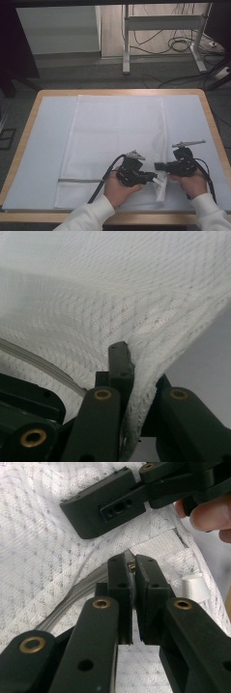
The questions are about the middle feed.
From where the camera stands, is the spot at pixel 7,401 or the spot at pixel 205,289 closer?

The spot at pixel 7,401.

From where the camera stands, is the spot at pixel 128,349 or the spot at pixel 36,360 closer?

The spot at pixel 128,349.

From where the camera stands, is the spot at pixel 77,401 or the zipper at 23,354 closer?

The spot at pixel 77,401.

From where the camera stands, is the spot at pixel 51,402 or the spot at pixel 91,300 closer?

The spot at pixel 51,402.

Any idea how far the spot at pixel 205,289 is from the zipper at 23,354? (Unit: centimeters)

Roughly 14.5 cm.

